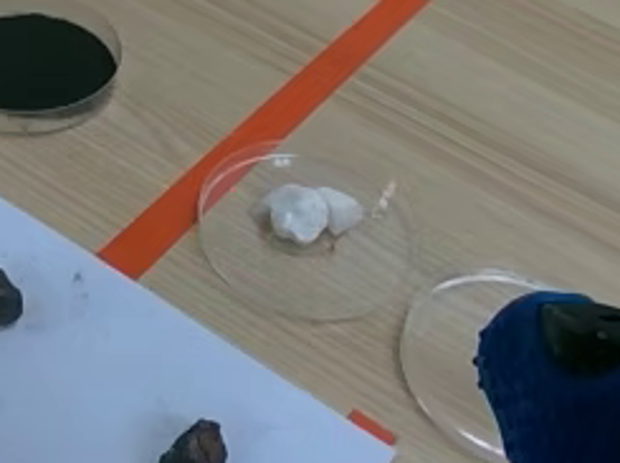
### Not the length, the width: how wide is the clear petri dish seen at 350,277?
9.0 cm

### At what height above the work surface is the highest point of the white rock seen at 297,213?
1.6 cm

